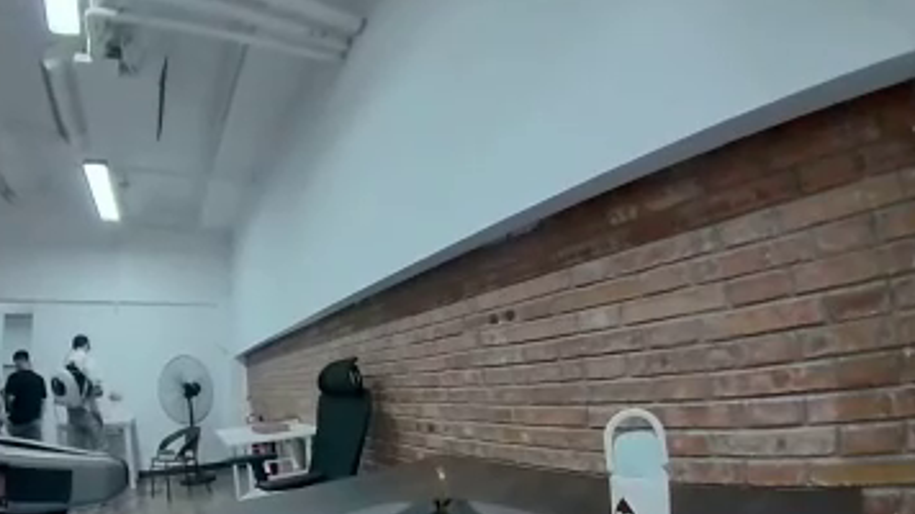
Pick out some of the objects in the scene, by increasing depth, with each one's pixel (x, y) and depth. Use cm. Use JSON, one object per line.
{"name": "black office chair", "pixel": [343, 409], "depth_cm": 166.6}
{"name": "white table", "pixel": [291, 453], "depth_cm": 210.0}
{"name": "black office chair", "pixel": [176, 453], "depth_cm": 355.0}

